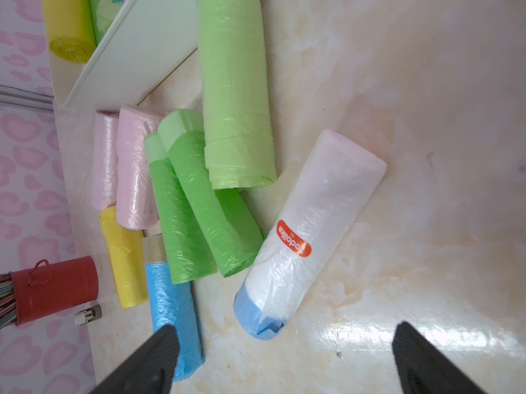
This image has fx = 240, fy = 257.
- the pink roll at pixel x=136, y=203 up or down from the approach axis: down
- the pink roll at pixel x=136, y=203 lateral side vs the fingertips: left
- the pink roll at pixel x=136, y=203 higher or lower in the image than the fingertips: higher
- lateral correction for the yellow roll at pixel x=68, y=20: 25.0 centimetres to the left
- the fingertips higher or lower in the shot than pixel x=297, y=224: lower
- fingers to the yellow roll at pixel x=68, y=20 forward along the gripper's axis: 27.0 centimetres
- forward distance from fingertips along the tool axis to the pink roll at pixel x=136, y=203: 19.2 centimetres
